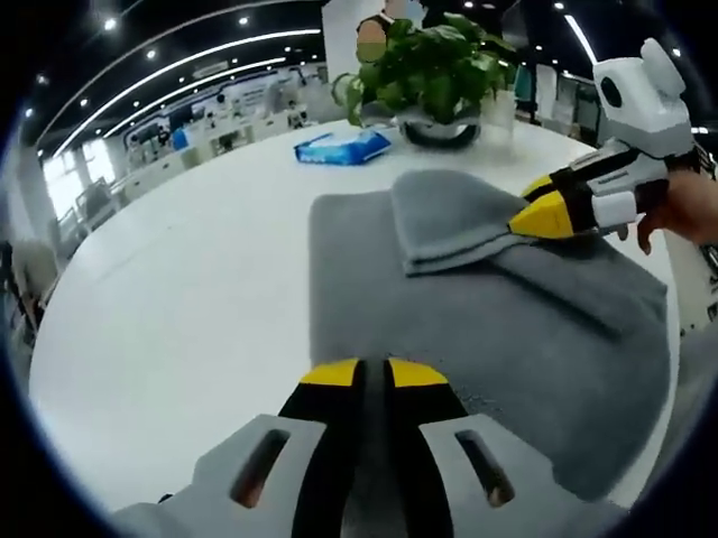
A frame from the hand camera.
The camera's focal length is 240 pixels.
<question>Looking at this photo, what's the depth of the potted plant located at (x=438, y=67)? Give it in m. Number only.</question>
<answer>0.291</answer>
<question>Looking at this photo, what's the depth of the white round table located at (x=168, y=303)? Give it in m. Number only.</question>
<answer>0.173</answer>
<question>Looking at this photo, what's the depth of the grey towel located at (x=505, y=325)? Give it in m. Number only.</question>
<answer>0.126</answer>
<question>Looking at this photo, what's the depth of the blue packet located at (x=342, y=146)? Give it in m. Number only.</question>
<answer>0.375</answer>
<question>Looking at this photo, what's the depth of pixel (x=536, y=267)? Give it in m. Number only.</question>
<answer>0.136</answer>
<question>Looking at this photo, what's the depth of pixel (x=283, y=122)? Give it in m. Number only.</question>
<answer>2.132</answer>
